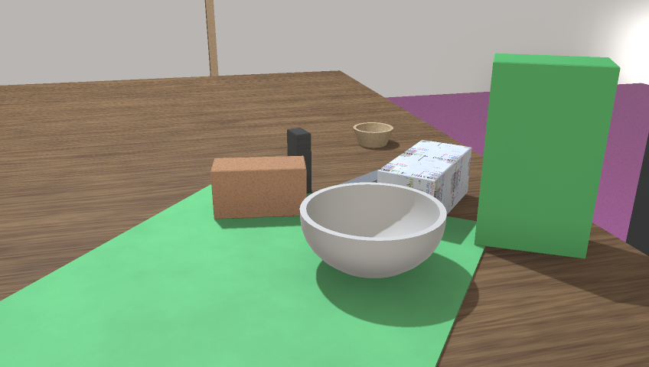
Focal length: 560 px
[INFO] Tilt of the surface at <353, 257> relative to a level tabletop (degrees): 76 deg
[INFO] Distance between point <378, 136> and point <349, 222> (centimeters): 28.3 cm
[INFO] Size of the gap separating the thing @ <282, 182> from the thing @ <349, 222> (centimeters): 5.4 cm
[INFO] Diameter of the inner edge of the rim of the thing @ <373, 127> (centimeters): 4.7 cm
